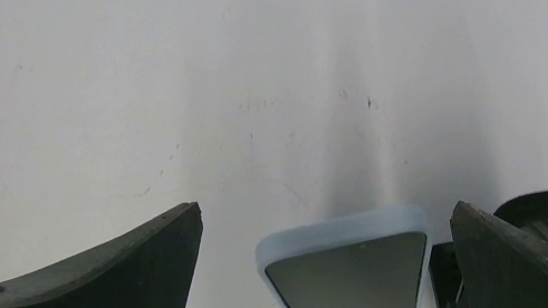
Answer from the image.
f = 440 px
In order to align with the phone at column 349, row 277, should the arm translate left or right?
right
